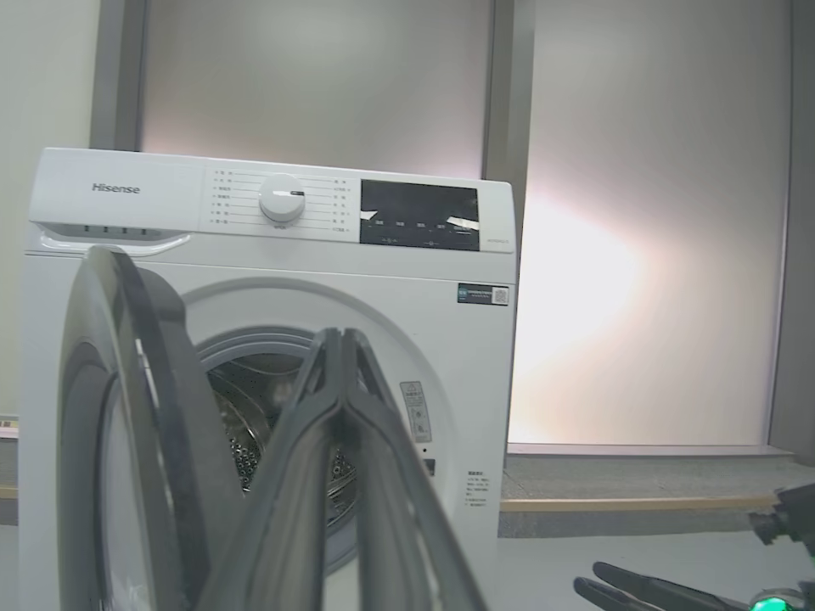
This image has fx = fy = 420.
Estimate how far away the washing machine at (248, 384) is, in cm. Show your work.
Physical span ≈ 58.1 cm
Edges: (21, 379), (508, 391)
Span in pixels = √((508 − 21)² + (391 − 379)²) = 487 px
Depth = focal length × physical span / span in pixels = 420 × 58.1 / 487 = 50.1 cm
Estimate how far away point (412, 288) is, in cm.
51.9
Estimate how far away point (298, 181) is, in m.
0.501
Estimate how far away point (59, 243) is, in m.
0.474
